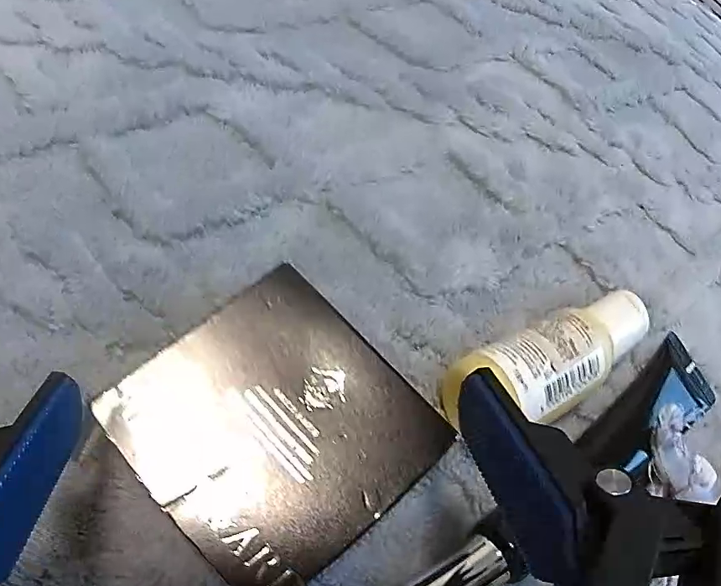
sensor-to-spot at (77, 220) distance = 15.3 centimeters
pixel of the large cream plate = Not visible
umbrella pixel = Not in the image
